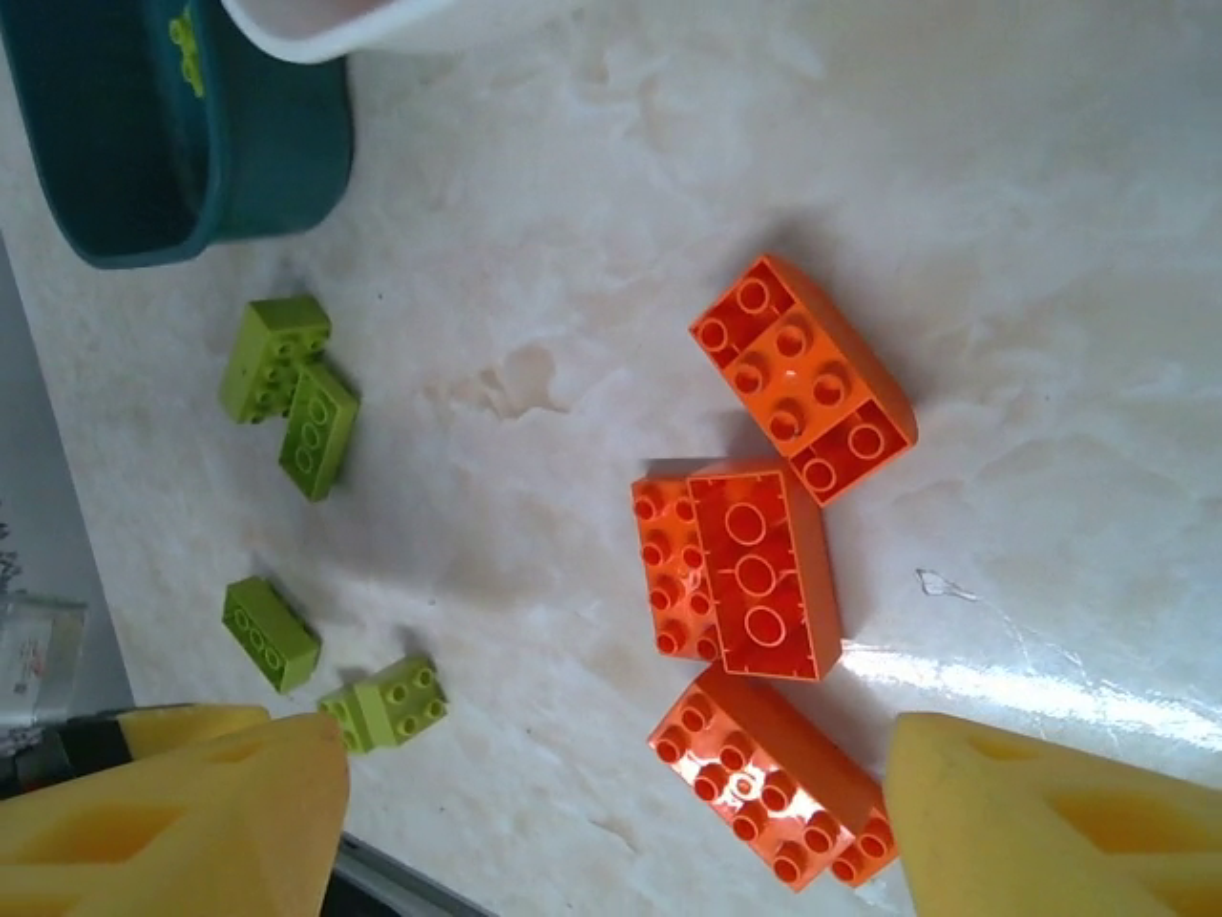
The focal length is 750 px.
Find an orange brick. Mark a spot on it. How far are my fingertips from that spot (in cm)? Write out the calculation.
Where the fingertips would meet: at (616, 750), depth ≈ 9.3 cm
Orange brick: at (760, 526), depth ≈ 21.6 cm
Ahead = object depth - fingertip depth = 21.6 - 9.3 = 12.3 cm
Right of the fingertips ≈ 4.2 cm
Down from the fingertips ≈ -1.8 cm
Distance = sqrt(ahead^2 + right^2 + down^2) = sqrt(12.3^2 + 4.2^2 + (-1.8)^2) = 13.1 cm
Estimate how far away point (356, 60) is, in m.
0.294
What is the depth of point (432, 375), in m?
0.315
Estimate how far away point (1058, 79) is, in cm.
16.7
